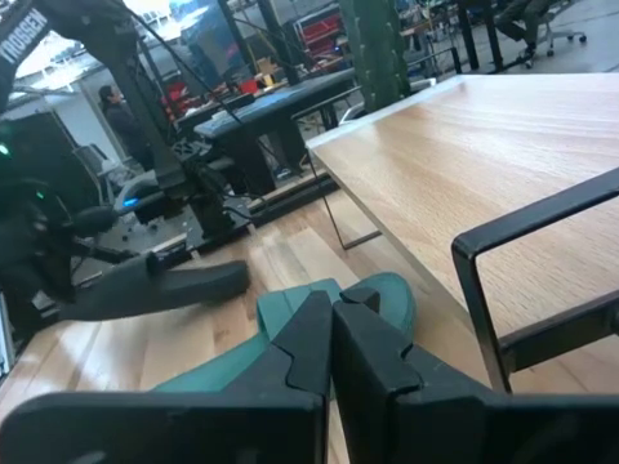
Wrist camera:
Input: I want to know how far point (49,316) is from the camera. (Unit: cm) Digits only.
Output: 70.6
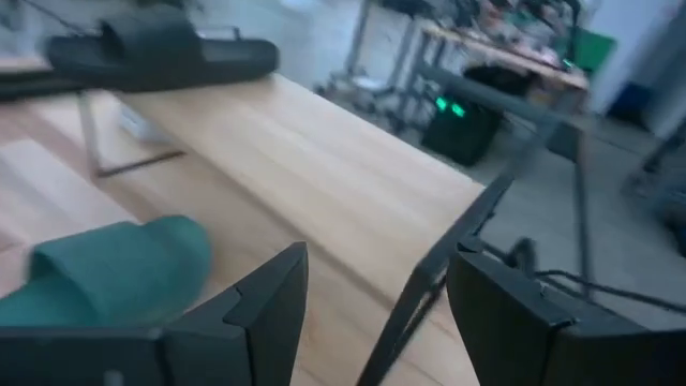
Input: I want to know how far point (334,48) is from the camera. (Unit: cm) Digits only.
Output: 368.2
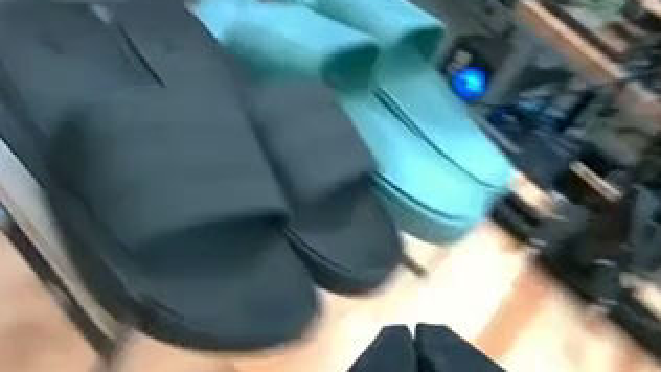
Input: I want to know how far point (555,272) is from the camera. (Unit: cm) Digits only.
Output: 82.4
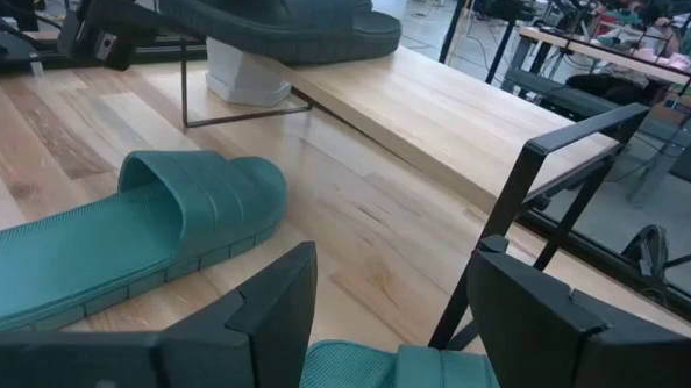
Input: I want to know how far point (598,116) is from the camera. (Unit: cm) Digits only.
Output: 21.5
